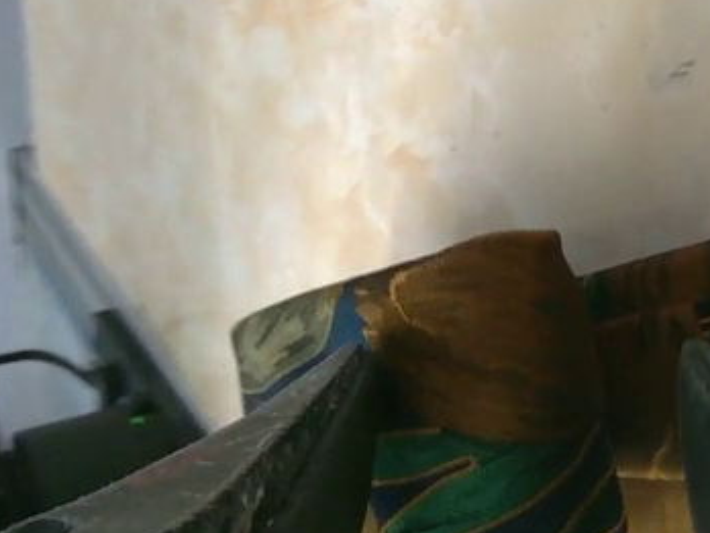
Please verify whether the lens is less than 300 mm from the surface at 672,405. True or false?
True

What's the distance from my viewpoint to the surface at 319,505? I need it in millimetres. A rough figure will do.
About 112 mm

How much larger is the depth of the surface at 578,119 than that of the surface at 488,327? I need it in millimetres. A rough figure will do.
About 43 mm

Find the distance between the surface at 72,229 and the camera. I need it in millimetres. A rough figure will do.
About 583 mm

